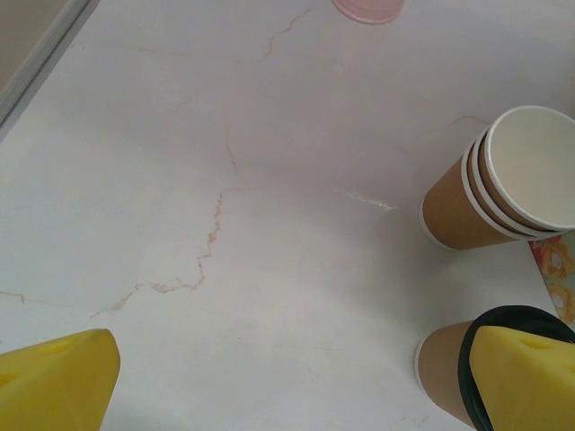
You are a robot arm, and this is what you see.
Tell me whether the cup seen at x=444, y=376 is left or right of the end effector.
right
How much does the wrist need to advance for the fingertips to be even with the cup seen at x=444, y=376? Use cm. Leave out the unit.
9.5
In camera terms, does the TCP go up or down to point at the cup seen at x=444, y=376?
down
